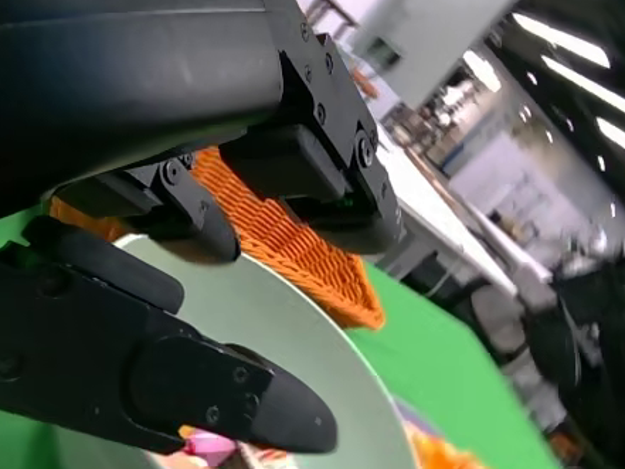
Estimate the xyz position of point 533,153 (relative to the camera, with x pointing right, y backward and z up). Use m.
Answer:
(2.076, -5.349, 0.754)

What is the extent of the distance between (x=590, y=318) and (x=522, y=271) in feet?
5.613

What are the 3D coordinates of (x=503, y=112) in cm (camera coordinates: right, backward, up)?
(178.1, -531.9, 113.1)

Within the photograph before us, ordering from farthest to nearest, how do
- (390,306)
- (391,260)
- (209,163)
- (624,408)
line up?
(391,260) > (390,306) > (209,163) > (624,408)

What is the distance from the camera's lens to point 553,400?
2.488m

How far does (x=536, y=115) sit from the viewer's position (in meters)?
5.271

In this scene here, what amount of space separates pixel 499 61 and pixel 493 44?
15.9cm

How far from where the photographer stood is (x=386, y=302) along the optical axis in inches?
29.86

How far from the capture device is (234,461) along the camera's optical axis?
290 millimetres

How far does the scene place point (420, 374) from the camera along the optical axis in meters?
0.655

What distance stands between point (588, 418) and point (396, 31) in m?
1.412

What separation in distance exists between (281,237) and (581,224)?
5.430 meters

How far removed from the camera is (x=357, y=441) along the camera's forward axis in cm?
32.7

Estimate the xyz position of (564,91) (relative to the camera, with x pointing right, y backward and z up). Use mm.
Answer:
(2275, -5156, 1287)

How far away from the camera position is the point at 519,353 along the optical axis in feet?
6.296

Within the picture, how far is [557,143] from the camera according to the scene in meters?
5.290

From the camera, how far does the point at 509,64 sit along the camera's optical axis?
519.2cm

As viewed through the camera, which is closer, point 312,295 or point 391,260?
point 312,295

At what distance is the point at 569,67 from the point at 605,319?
5456mm

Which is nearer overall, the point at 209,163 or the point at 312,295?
the point at 312,295

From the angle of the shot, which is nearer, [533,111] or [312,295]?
[312,295]

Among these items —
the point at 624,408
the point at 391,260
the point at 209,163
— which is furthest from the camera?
the point at 391,260

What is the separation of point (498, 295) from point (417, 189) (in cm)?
49.1
